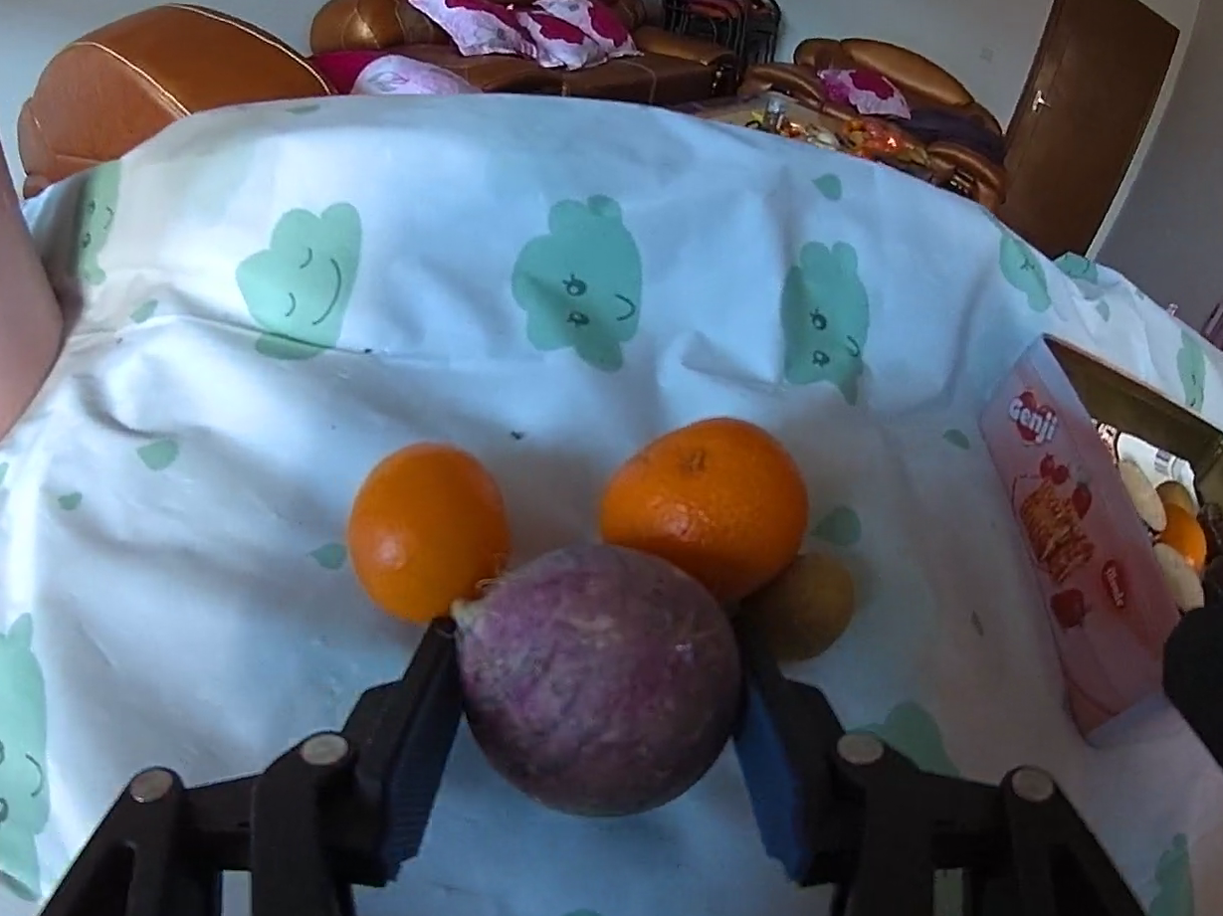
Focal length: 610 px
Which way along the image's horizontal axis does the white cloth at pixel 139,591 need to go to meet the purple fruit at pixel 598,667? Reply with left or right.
Right.
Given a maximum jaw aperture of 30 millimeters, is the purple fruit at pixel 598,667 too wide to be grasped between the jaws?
Yes.
